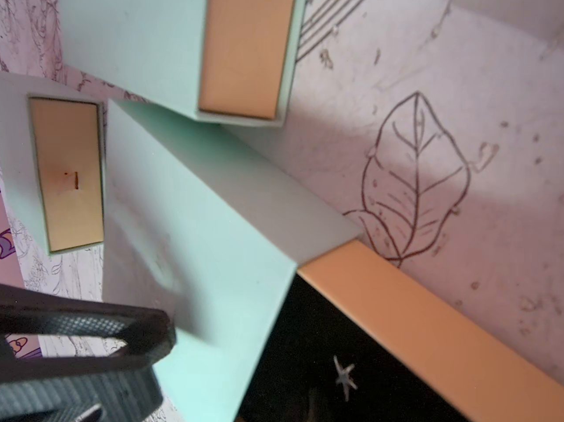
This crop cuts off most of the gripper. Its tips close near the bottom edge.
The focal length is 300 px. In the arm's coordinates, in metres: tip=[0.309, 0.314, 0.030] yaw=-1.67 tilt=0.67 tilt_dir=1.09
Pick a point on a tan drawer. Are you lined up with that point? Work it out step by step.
Tan drawer: at (461, 345)
Going straight down, the gripper lands at: (341, 371)
Error right in the picture ~ 0.040 m
Error up in the picture ~ 0.034 m
Picture right, in the arm's axes = (cos(yaw), sin(yaw)) = (cos(-1.67), sin(-1.67)) = (-0.099, -0.995)
Picture up, in the arm's axes = (-sin(yaw), cos(yaw)) = (0.995, -0.099)
Move = error right * picture right + error up * picture up = 0.040 * (-0.099, -0.995) + 0.034 * (0.995, -0.099) = (0.030, -0.043) m
New position = tip + move = (0.309, 0.314) + (0.030, -0.043) = (0.339, 0.271) m
Length of the move = sqrt(0.030**2 + (-0.043)**2) = 0.052 m
Lined up (within 0.02 m)? 0.052 >= 0.02, so no
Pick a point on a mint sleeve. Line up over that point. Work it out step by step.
Mint sleeve: at (212, 254)
Going straight down, the gripper lands at: (341, 371)
Error right in the picture ~ -0.024 m
Error up in the picture ~ 0.047 m
Picture right, in the arm's axes = (cos(yaw), sin(yaw)) = (cos(-1.67), sin(-1.67)) = (-0.099, -0.995)
Picture up, in the arm's axes = (-sin(yaw), cos(yaw)) = (0.995, -0.099)
Move = error right * picture right + error up * picture up = -0.024 * (-0.099, -0.995) + 0.047 * (0.995, -0.099) = (0.049, 0.019) m
New position = tip + move = (0.309, 0.314) + (0.049, 0.019) = (0.358, 0.333) m
Length of the move = sqrt(0.049**2 + 0.019**2) = 0.053 m
Lined up before moving (within 0.02 m)? 0.053 >= 0.02, so no
